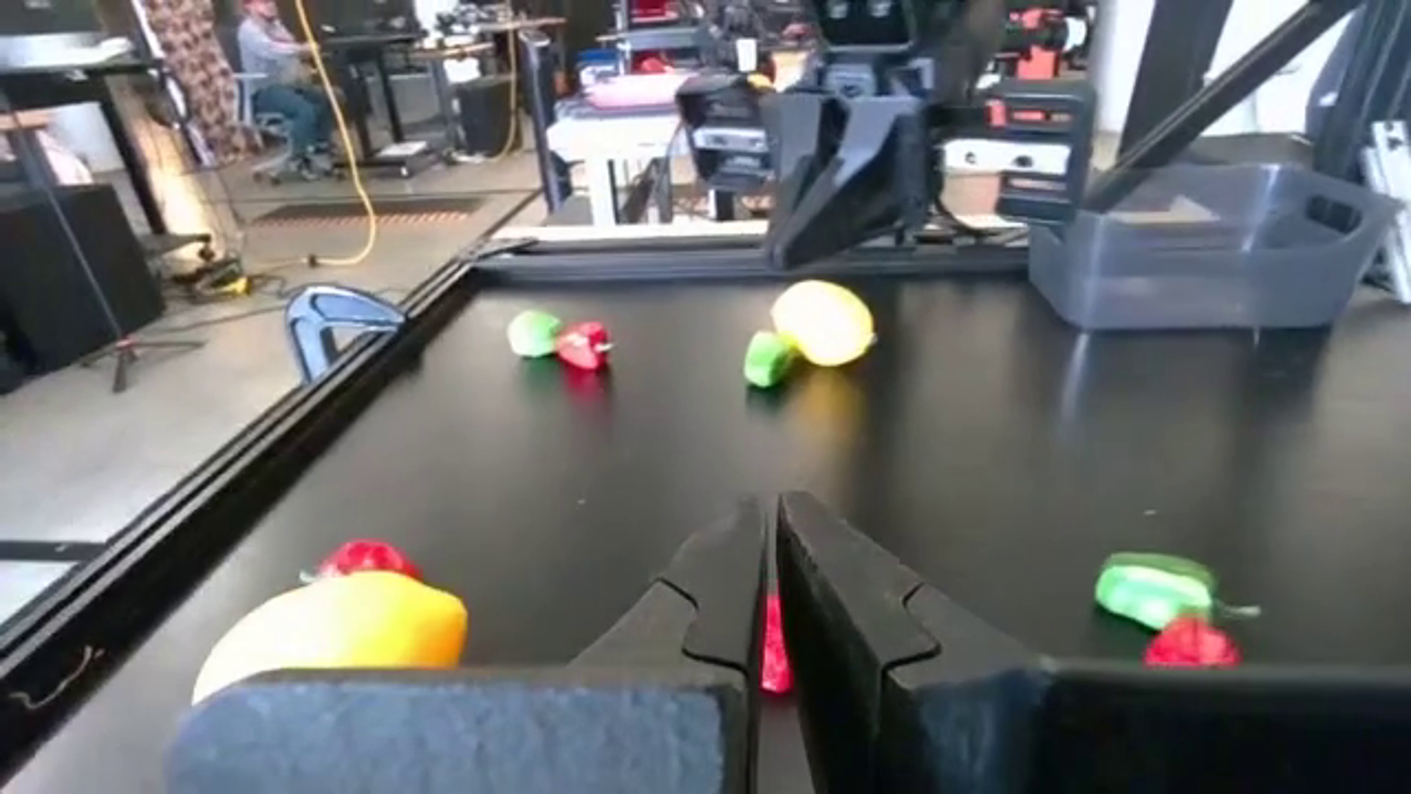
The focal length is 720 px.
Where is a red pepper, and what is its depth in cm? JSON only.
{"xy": [1193, 642], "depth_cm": 23.0}
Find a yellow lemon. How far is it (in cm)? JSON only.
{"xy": [821, 316], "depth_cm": 44.9}
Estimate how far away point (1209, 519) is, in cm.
31.5
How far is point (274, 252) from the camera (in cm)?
350.3
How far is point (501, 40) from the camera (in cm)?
474.7
